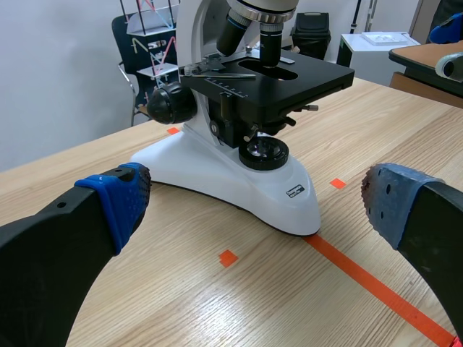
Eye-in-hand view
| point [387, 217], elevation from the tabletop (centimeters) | 21 |
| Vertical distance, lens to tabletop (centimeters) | 29 |
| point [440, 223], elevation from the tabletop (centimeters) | 23 |
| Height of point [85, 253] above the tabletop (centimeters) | 22 |
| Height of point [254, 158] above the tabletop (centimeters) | 8 |
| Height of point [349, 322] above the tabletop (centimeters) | 0 |
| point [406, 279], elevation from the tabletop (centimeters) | 0 |
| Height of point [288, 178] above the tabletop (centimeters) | 6 |
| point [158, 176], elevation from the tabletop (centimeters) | 3 |
